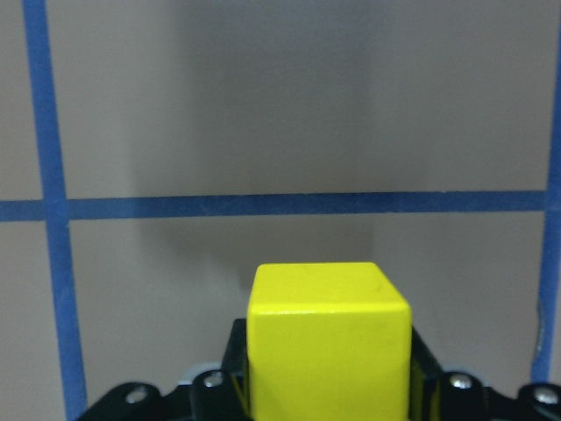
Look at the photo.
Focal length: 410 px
How far would I have to move to get from the spot at pixel (534, 287) to the spot at pixel (149, 258) in a straight line (centimetres)? Number only.
19.3
Depth to the spot at pixel (356, 72), please. [centimetres] Number only.
18.7
In this picture, how far from the camera is the spot at pixel (149, 258) (centimetres)? Number only.
19.8
What's the distance to the spot at pixel (36, 344) from the camera position (centimetres)? Number only.
20.4
Need to know if the spot at pixel (360, 354) is further from the camera than the spot at pixel (534, 287). (Y/N)
N.
Based on this photo, what's the distance between the spot at pixel (67, 332) and the spot at pixel (360, 354) (centimetres)? Number only.
15.5
